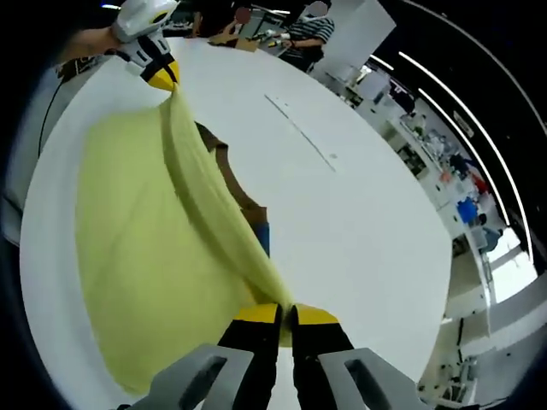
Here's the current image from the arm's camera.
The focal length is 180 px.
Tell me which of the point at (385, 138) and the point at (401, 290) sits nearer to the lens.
The point at (401, 290)
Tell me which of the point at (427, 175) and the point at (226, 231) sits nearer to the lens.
The point at (226, 231)
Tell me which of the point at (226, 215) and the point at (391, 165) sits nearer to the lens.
The point at (226, 215)
